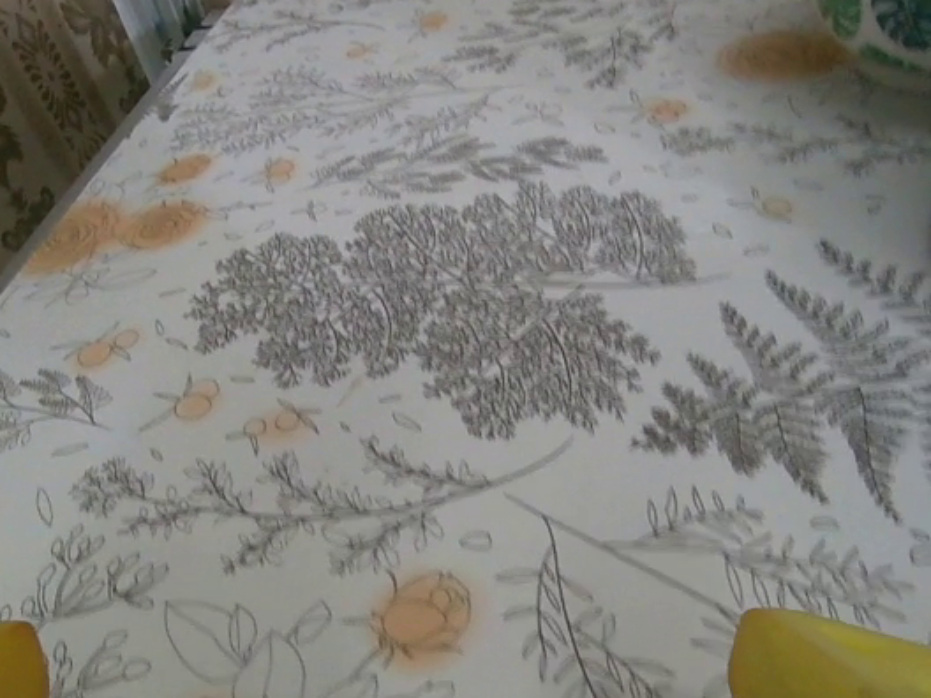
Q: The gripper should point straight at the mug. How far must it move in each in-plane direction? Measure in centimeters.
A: Right by 14.8 cm, up by 8.6 cm.
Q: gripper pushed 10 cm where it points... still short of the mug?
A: Yep.
